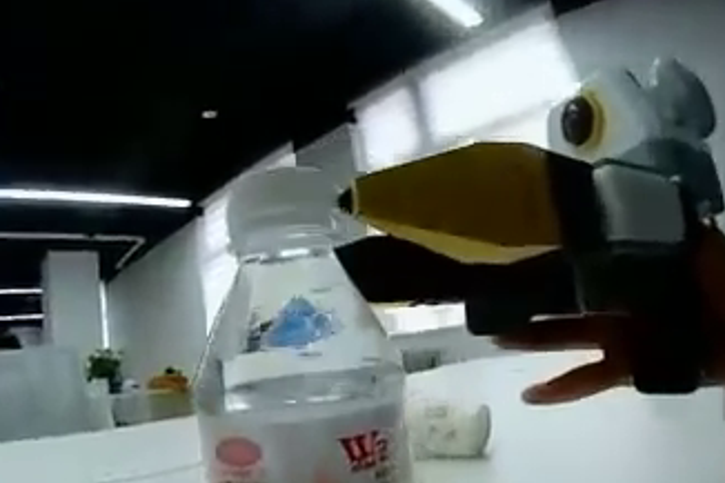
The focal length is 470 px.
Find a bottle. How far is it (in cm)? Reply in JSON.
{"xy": [299, 390], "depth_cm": 10.6}
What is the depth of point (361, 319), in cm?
12.3
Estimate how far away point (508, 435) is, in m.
0.523
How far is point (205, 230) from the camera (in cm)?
503.2
